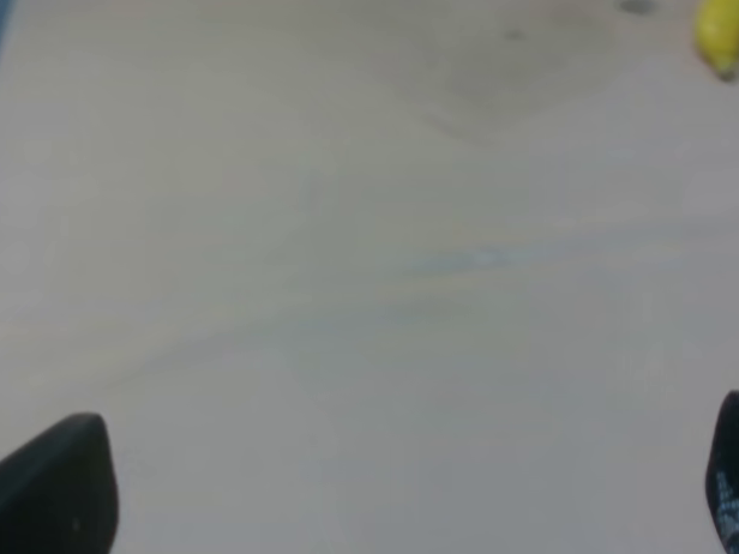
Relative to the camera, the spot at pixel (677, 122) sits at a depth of 0.469 metres.
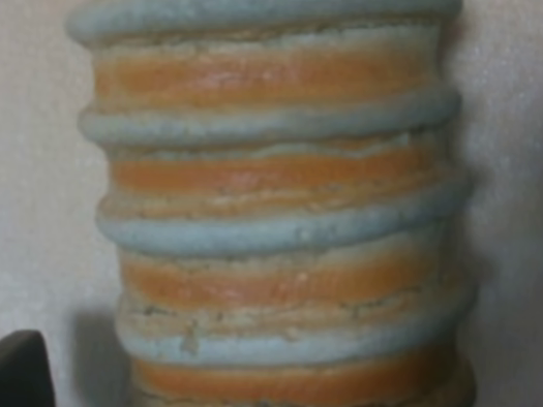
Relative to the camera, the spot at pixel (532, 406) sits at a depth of 0.137 metres.
